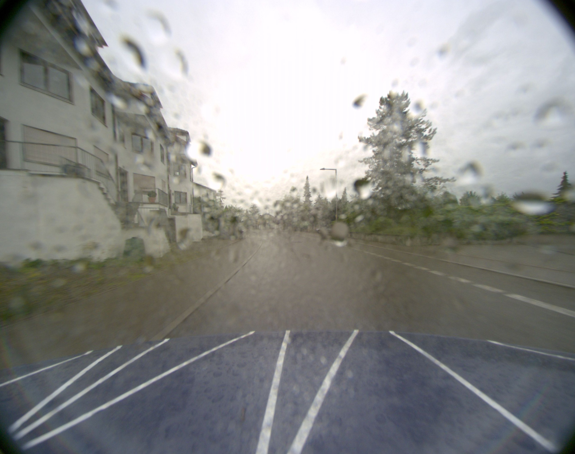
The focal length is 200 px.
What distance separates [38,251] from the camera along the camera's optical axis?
630cm

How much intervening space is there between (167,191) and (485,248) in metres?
22.7

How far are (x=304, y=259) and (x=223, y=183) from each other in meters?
18.0

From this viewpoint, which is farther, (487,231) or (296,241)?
(296,241)

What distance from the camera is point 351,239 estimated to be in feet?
63.1

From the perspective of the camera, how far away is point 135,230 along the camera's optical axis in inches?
378

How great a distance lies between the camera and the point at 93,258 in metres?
7.26

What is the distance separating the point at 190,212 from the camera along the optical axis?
2003cm

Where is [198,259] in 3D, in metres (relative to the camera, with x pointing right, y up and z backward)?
(-4.52, -1.53, -10.15)

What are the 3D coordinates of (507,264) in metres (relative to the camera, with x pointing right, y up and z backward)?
(7.37, -1.18, -6.79)

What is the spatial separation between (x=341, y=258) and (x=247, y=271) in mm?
4589

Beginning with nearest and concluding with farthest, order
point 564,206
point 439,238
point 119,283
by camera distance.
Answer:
point 119,283 → point 439,238 → point 564,206

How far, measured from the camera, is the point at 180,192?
2033 centimetres

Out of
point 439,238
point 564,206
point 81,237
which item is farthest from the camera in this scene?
point 564,206

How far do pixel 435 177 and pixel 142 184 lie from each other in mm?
22931

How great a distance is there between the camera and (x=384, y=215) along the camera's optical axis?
21.7 metres

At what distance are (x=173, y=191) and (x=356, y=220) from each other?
18.7m

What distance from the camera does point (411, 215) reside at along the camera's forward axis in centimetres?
1763

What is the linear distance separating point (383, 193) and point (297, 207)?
107 feet

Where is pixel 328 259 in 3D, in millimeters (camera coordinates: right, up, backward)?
(1975, -1473, -9942)

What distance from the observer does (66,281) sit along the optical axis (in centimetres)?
560

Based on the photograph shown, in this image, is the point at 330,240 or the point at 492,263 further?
the point at 330,240

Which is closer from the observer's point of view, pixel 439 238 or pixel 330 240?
pixel 439 238
